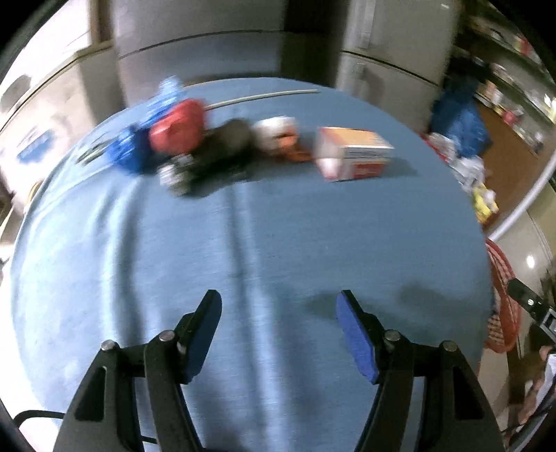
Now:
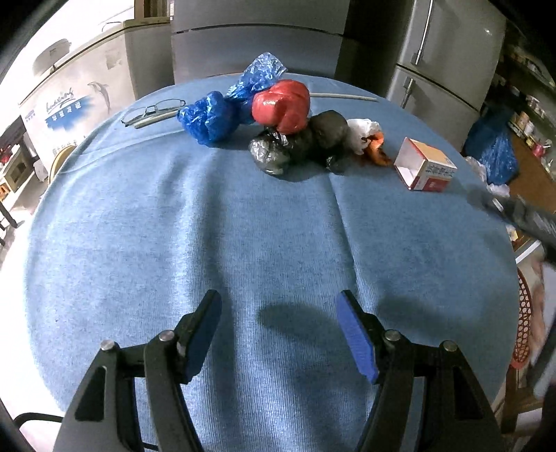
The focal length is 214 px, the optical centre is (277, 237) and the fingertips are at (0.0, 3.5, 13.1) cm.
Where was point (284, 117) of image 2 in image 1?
[175, 140]
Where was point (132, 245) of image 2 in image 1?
[77, 276]
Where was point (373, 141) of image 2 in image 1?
[285, 138]
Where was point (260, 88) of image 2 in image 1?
[165, 113]
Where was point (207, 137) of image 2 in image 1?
[130, 169]
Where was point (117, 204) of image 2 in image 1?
[67, 242]
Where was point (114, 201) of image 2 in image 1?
[65, 238]
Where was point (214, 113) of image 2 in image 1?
[132, 145]
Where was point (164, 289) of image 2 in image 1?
[97, 309]
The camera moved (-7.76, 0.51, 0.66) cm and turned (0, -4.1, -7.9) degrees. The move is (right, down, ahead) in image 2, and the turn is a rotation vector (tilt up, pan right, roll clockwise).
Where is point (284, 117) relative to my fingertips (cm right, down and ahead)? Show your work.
Same point in image 1: (175, 140)
Lens distortion: too large to triangulate
Estimated depth ≈ 16.9 cm
Right of the camera ≈ 0.7 cm
Down from the camera ≈ -10.8 cm
From the fingertips = (right, down, depth) - fingertips = (0.7, -10.8, 16.9) - (0.0, 3.5, 13.1) = (0.7, -14.3, 3.8) cm
Between the fingers? no
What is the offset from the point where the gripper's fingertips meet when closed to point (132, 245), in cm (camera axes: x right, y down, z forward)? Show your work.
Same point in image 1: (77, 276)
Lens distortion: too large to triangulate
Estimated depth ≈ 15.6 cm
Right of the camera ≈ -12.7 cm
Down from the camera ≈ 0.7 cm
From the fingertips = (right, down, depth) - fingertips = (-12.7, 0.7, 15.6) - (0.0, 3.5, 13.1) = (-12.7, -2.8, 2.5) cm
Between the fingers? no
